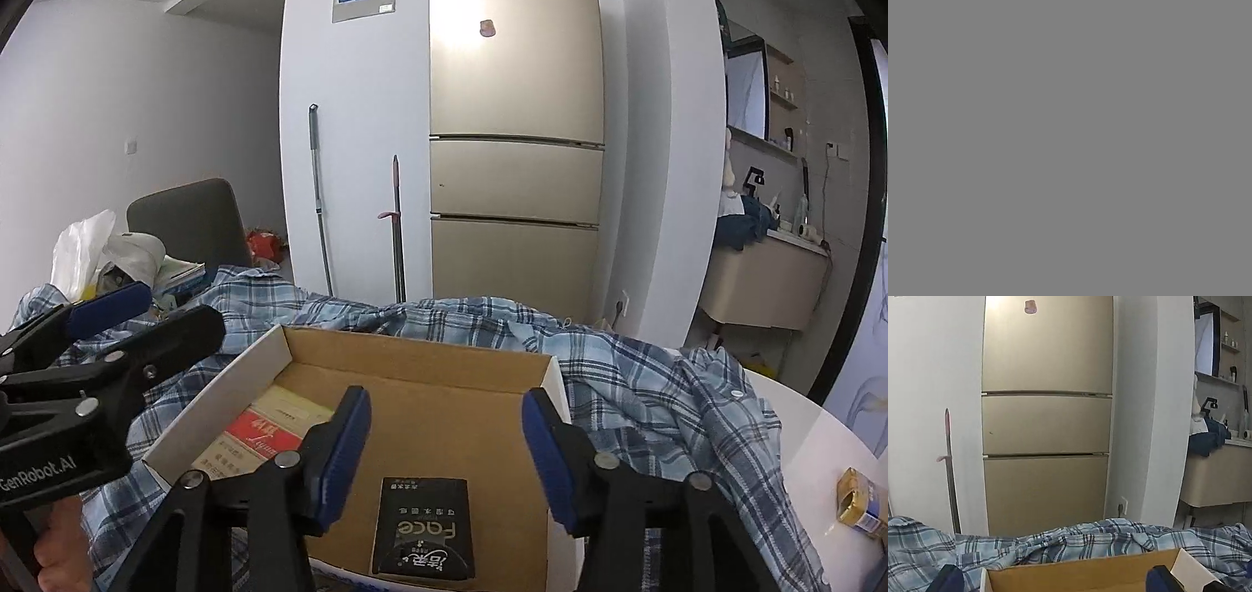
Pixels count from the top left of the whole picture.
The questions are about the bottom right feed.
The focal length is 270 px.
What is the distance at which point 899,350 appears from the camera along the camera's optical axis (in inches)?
49.53

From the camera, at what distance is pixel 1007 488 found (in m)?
1.050

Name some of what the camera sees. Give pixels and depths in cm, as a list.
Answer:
- open cardboard box [1077,580]: 26.1 cm

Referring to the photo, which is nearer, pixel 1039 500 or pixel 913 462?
pixel 1039 500

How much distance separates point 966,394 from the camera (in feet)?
4.628

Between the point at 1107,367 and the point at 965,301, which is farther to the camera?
the point at 965,301

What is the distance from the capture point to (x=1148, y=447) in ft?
4.271

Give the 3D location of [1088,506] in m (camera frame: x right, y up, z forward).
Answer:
(0.083, -0.276, 1.155)

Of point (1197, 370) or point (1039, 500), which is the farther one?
point (1197, 370)

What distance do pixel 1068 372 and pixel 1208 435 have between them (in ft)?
2.696

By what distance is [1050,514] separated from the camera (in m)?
1.114

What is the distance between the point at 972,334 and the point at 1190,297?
1.206m

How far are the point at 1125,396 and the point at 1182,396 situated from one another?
365 mm

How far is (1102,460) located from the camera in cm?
113.1

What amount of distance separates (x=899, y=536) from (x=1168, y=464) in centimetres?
127.0

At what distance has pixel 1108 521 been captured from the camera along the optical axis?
37.0cm

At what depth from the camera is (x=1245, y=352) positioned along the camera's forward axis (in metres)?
1.838

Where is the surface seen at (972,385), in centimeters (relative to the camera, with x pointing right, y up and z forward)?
(-53.9, 34.7, 141.3)
